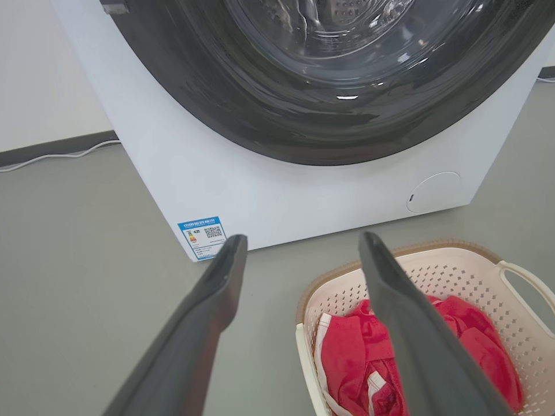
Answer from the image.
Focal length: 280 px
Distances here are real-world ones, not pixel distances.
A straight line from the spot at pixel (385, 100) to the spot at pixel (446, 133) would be 15.0 cm long.
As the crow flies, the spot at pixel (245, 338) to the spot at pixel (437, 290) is 32.4 cm.
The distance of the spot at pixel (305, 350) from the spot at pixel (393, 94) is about 33.4 cm.
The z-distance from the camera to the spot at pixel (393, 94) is 36.0 cm.
